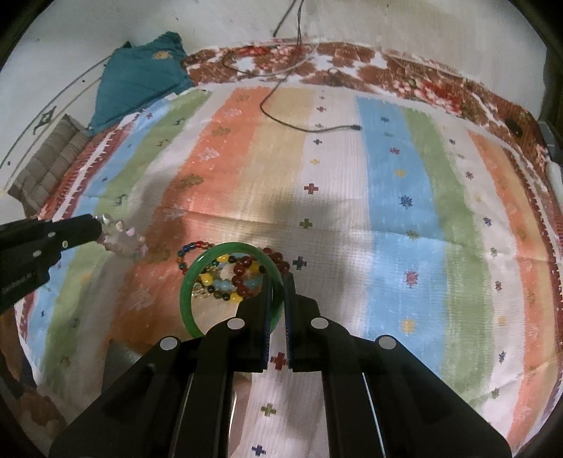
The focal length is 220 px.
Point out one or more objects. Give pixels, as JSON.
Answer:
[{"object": "green bangle", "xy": [190, 282]}]

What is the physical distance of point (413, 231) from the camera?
0.830 ft

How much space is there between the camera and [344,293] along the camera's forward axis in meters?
0.23

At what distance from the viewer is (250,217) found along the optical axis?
0.28 metres

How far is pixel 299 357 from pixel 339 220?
22.4cm

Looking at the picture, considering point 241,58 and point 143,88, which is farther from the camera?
point 241,58

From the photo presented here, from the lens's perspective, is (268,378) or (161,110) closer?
(268,378)

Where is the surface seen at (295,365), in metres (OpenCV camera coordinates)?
(0.005, 0.048, 0.066)

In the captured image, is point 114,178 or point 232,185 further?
point 114,178

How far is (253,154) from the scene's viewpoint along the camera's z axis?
348mm

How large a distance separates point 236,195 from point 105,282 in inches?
9.78

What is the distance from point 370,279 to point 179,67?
88.5 centimetres

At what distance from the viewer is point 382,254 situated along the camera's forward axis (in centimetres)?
24.3

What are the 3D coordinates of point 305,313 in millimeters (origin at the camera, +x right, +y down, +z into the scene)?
(10, 35, 87)

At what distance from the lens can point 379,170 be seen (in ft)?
1.02

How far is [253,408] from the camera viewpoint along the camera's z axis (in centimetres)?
16.7

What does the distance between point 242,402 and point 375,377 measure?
0.19 m

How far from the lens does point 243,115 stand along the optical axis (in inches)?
16.21
